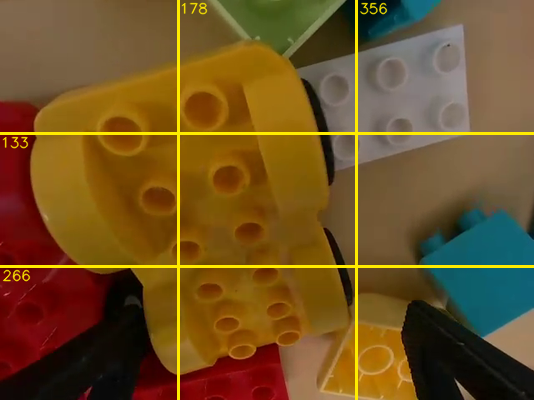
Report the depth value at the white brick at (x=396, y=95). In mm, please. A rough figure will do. 96 mm
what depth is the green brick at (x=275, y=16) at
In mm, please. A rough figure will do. 78 mm
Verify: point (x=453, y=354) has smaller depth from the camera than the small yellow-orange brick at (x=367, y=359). yes
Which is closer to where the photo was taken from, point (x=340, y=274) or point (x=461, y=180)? point (x=340, y=274)
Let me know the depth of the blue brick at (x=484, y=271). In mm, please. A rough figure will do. 107 mm
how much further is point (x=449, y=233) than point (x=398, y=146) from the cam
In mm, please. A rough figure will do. 23 mm
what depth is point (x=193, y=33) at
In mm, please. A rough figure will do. 96 mm
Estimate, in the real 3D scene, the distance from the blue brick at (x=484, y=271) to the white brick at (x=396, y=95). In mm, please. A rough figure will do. 65 mm
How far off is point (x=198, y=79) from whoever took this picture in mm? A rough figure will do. 64 mm
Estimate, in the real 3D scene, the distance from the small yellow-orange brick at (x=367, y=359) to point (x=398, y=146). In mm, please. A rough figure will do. 74 mm
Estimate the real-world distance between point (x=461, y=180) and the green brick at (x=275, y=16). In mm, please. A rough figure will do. 87 mm
